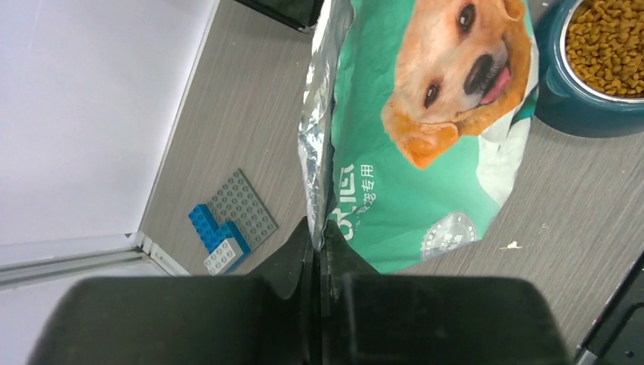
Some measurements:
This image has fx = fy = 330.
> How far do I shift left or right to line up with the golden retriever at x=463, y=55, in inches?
3.1 right
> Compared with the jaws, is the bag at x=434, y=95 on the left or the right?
right
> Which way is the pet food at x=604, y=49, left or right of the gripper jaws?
right
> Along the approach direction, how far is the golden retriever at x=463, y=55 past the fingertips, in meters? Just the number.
0.081
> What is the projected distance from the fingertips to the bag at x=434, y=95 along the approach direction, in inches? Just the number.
2.5
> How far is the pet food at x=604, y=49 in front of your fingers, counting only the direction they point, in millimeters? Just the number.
202
